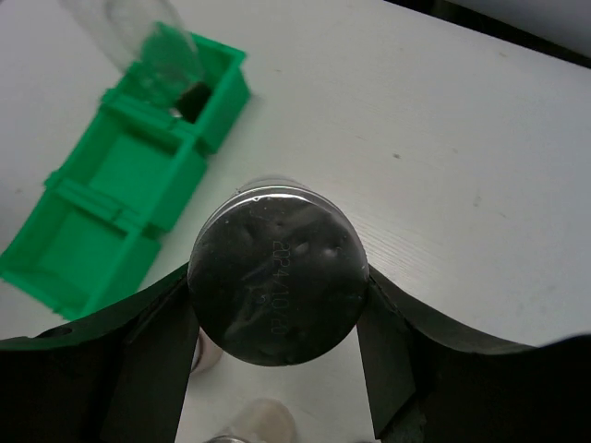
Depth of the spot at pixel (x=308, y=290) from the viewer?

11.8 centimeters

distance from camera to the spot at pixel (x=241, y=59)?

43.4 centimeters

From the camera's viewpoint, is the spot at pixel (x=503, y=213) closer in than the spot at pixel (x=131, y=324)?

nope

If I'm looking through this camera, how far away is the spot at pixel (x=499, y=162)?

44.5 centimeters

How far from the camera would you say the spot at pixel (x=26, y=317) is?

46.5 centimeters

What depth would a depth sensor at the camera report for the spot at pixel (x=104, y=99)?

47.1 centimeters

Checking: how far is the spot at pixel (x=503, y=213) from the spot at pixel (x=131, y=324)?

45.3 centimeters

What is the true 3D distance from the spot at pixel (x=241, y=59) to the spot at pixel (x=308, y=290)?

39.3 centimeters

